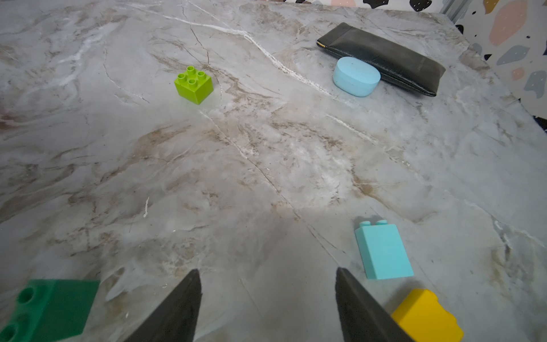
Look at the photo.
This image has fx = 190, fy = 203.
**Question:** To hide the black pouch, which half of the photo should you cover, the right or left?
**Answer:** right

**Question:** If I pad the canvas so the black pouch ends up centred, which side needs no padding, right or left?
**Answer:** left

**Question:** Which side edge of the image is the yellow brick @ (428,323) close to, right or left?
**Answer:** right

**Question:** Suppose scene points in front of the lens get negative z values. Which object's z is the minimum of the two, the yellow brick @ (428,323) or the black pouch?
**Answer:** the black pouch

